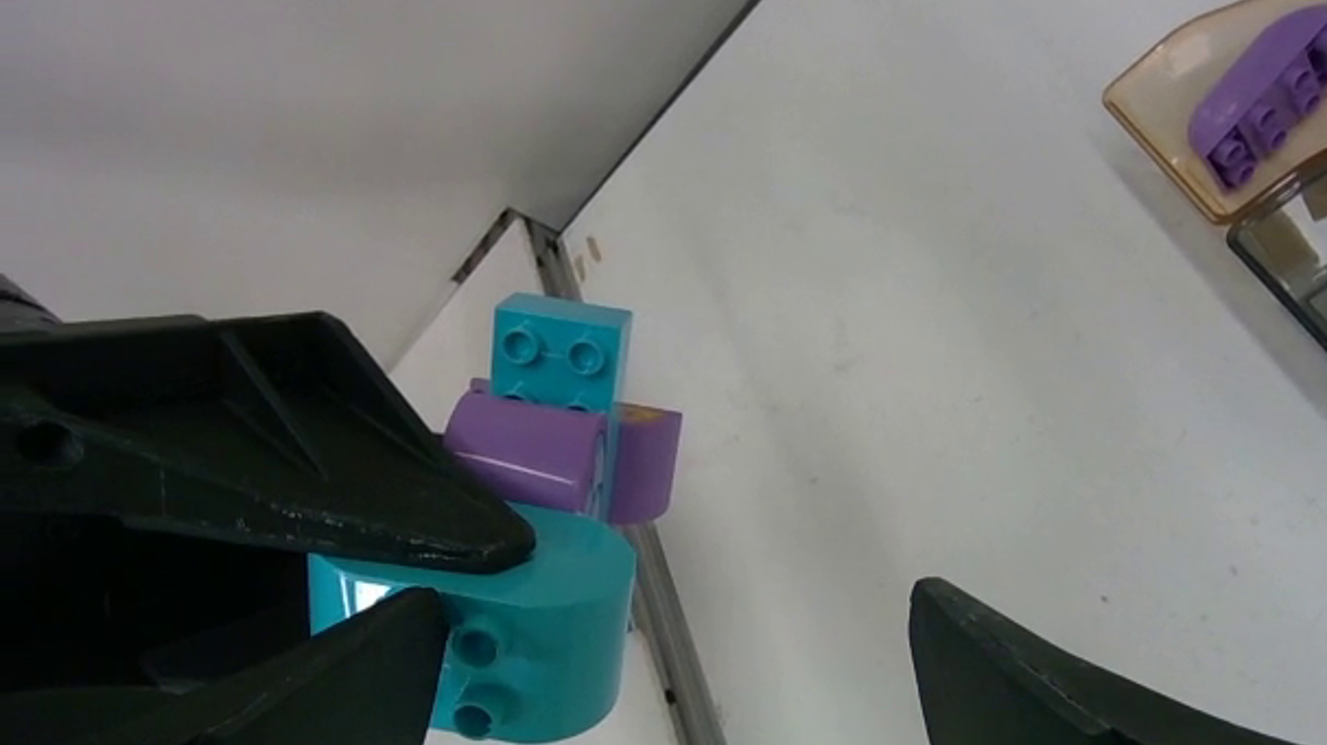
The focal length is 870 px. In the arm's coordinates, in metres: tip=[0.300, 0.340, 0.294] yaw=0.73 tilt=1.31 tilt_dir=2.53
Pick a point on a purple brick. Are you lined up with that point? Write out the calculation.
Purple brick: pixel (648, 433)
Where the gripper would land if it went straight down: (1140, 709)
Gap right in the image ≈ -0.049 m
Gap up in the image ≈ 0.060 m
Image right, in the arm's axes = (cos(yaw), sin(yaw)) = (cos(0.73), sin(0.73)) = (0.745, 0.667)
Image up, in the arm's axes = (-sin(yaw), cos(yaw)) = (-0.667, 0.745)
Move = gap right · image right + gap up · image up = -0.049 · (0.745, 0.667) + 0.060 · (-0.667, 0.745) = (-0.077, 0.012) m
Target = tip + move = (0.300, 0.340) + (-0.077, 0.012) = (0.223, 0.352) m
Length of the move = √((-0.077)² + 0.012²) = 0.078 m
Lined up (within 0.02 m)? 0.078 ≥ 0.02, so no
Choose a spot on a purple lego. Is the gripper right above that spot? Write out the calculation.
Purple lego: pixel (1299, 55)
Where the gripper would land if it went straight down: (1140, 709)
Gap right in the image ≈ 0.107 m
Gap up in the image ≈ 0.221 m
Image right, in the arm's axes = (cos(yaw), sin(yaw)) = (cos(0.73), sin(0.73)) = (0.745, 0.667)
Image up, in the arm's axes = (-sin(yaw), cos(yaw)) = (-0.667, 0.745)
Move = gap right · image right + gap up · image up = 0.107 · (0.745, 0.667) + 0.221 · (-0.667, 0.745) = (-0.068, 0.236) m
Target = tip + move = (0.300, 0.340) + (-0.068, 0.236) = (0.232, 0.576) m
Length of the move = √((-0.068)² + 0.236²) = 0.246 m
Lined up (within 0.02 m)? 0.246 ≥ 0.02, so no
